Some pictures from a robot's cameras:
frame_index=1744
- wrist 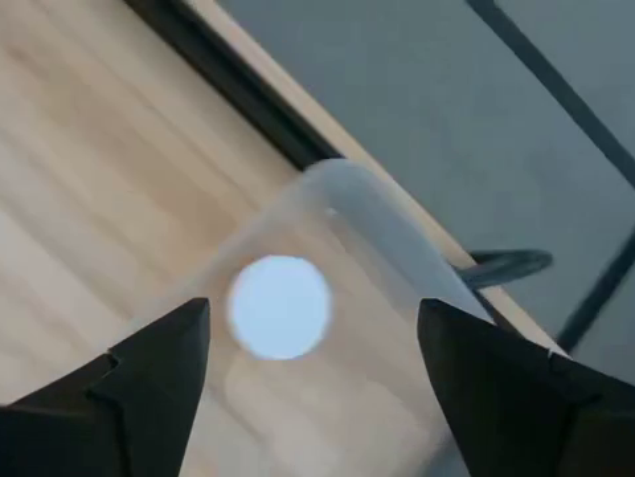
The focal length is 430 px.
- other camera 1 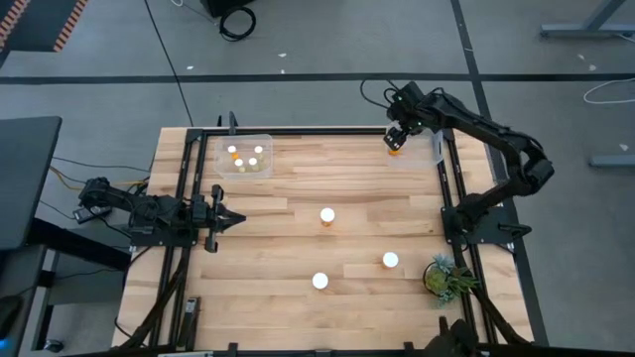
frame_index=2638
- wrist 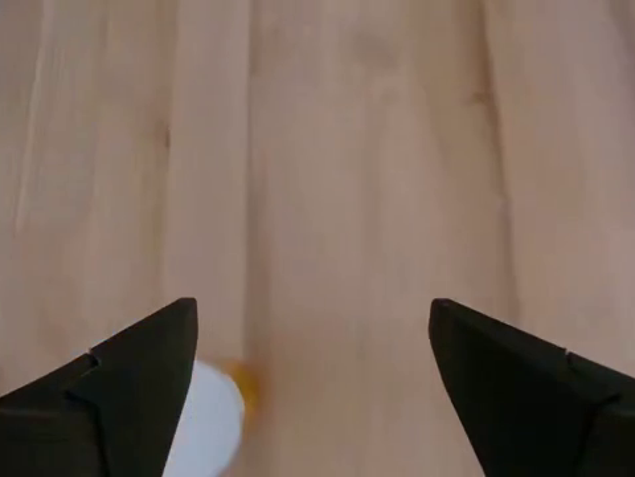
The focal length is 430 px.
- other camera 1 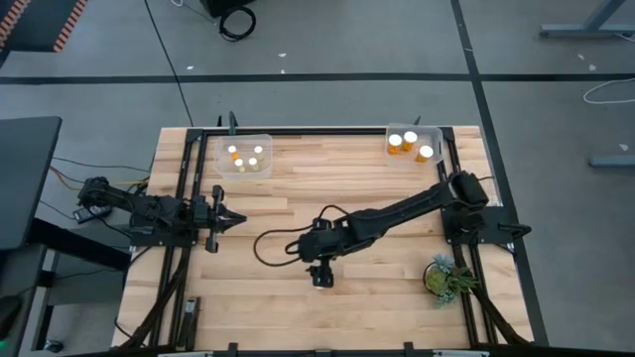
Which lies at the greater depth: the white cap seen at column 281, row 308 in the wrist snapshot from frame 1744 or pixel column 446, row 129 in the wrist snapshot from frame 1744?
pixel column 446, row 129 in the wrist snapshot from frame 1744
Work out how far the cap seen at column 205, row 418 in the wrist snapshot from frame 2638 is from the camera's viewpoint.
15.1cm
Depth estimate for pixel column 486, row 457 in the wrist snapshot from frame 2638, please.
8.7cm
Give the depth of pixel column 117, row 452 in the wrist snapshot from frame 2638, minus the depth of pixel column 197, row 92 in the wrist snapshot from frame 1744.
-19.1cm
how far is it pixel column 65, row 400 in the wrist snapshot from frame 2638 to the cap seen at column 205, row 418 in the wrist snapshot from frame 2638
10.5cm
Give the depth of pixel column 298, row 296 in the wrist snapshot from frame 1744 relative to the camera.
18.7cm
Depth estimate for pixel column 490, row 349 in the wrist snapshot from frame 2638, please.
8.4cm
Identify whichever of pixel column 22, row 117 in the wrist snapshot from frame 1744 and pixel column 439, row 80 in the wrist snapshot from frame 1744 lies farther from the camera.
pixel column 439, row 80 in the wrist snapshot from frame 1744
